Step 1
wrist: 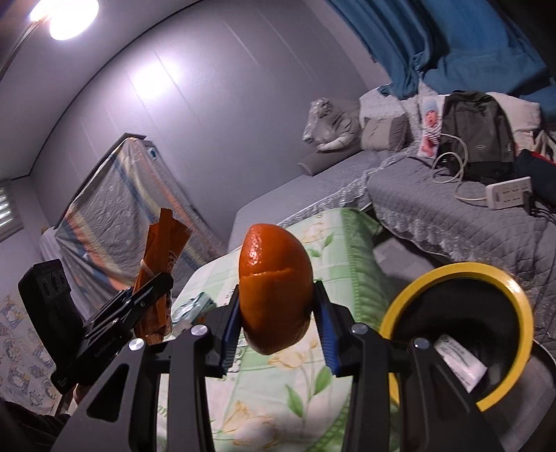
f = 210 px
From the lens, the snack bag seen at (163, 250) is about 17.9 cm away.
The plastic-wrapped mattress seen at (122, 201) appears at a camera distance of 141.1 cm.
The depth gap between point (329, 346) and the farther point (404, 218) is 77.8 cm.
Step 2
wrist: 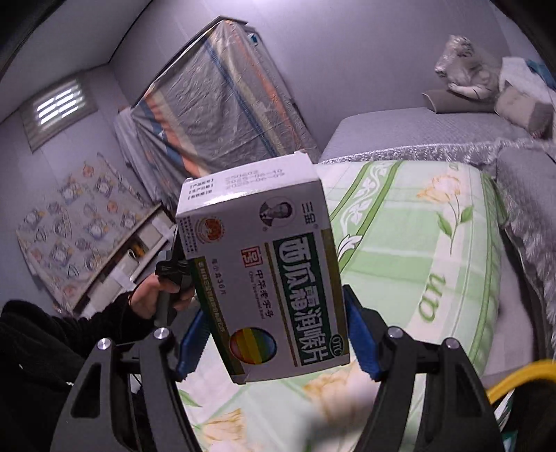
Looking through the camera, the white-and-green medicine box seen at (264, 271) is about 7.7 cm away.
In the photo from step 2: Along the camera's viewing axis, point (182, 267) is 32.2 cm out.
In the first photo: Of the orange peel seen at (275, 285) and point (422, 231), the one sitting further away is point (422, 231).
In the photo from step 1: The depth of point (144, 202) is 145.4 cm.
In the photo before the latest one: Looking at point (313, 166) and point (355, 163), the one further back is point (313, 166).
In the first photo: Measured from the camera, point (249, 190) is 208.7 cm away.
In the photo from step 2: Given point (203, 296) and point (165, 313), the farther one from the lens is point (165, 313).
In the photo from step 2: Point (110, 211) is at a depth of 195.7 cm.
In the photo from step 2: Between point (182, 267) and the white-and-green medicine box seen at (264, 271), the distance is 29.0 cm.
